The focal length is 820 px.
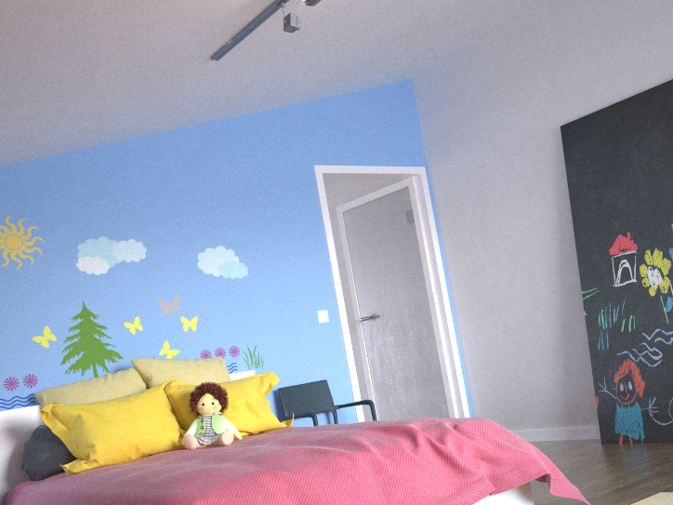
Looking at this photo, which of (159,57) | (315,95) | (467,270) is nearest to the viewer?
(159,57)

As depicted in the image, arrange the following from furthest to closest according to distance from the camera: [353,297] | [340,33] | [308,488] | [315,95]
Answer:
[353,297] → [315,95] → [340,33] → [308,488]

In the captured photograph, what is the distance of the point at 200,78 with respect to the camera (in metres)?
4.20

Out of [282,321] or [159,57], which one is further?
[282,321]

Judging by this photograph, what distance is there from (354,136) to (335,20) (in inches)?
77.2

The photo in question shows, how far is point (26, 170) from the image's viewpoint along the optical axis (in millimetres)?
4563

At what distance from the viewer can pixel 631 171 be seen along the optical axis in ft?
15.9

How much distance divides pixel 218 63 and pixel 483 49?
2.45 m

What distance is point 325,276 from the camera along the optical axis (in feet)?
18.3

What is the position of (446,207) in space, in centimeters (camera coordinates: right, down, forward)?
(83, -33, 621)

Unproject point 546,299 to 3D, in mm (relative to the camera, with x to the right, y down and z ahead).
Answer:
(1409, 319, 5485)

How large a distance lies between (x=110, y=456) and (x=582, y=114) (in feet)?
11.3

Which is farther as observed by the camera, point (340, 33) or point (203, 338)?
point (203, 338)

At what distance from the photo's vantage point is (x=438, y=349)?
6.18 meters

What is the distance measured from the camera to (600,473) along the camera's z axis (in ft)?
13.0

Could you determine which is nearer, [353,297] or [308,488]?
[308,488]

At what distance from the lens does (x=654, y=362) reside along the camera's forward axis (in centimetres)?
464

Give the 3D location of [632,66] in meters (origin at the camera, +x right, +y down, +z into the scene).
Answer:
(1.75, -1.10, 4.90)

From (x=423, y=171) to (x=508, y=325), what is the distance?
1.36 meters

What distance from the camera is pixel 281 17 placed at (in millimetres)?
3681

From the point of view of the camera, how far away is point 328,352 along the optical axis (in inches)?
215

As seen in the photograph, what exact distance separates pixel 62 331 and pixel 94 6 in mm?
2171

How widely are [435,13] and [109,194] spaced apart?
6.92 feet
